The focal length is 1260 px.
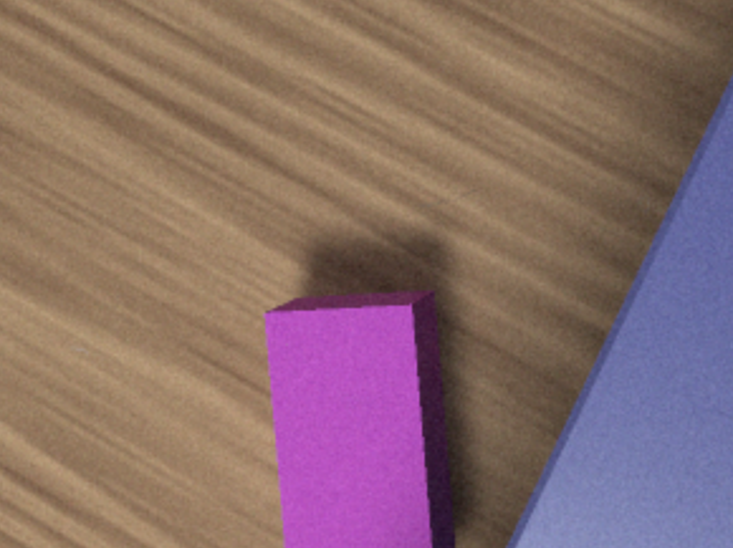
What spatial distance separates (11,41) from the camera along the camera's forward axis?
231 millimetres

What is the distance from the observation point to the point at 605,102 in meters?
0.20

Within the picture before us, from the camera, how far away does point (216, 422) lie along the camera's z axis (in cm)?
23.0

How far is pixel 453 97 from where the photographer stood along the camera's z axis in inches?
8.26

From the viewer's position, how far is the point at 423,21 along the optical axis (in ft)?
0.69

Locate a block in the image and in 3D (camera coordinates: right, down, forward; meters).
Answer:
[360,440], at (-0.001, 0.027, 0.205)

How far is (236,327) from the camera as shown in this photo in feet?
0.74
